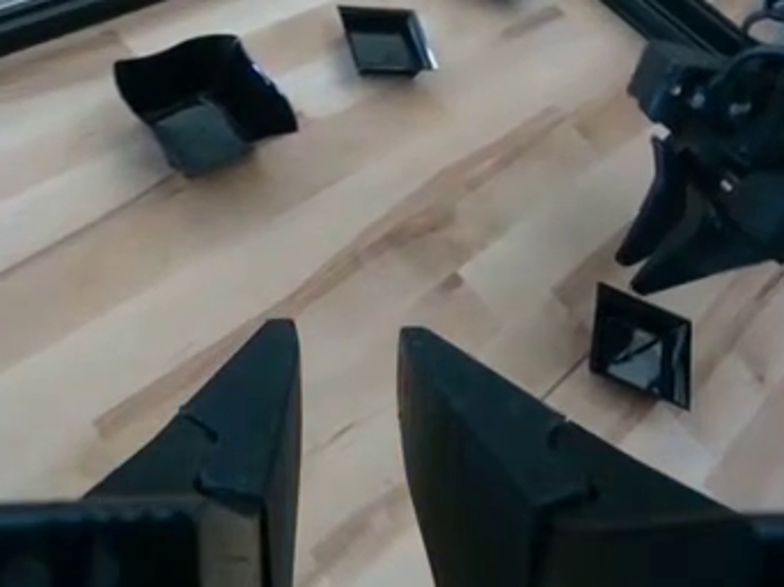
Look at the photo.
width of the dark mini plate at (383, 28): 2 inches.
distance camera to the dark mini plate at (383, 28): 21 inches.
